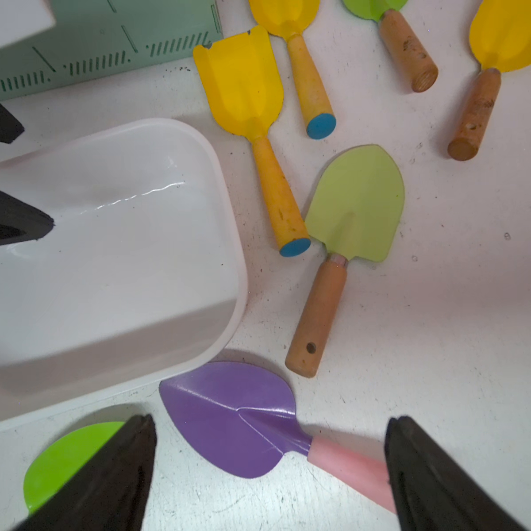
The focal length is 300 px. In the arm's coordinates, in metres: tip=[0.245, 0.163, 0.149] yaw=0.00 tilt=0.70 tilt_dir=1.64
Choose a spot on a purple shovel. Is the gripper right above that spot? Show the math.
Purple shovel: at (233, 418)
Going straight down, the gripper lands at: (287, 380)
Gap right in the image ≈ -0.041 m
Gap up in the image ≈ -0.026 m
Image right, in the arm's axes = (cos(yaw), sin(yaw)) = (cos(0.00), sin(0.00)) = (1.000, 0.000)
Image up, in the arm's axes = (-sin(yaw), cos(yaw)) = (0.000, 1.000)
Move = gap right × image right + gap up × image up = -0.041 × (1.000, 0.000) + (-0.026) × (0.000, 1.000) = (-0.041, -0.026) m
New position = tip + move = (0.245, 0.163) + (-0.041, -0.026) = (0.204, 0.137) m
Distance to move = √((-0.041)² + (-0.026)²) = 0.049 m
Lined up (within 0.02 m)? 0.049 ≥ 0.02, so no
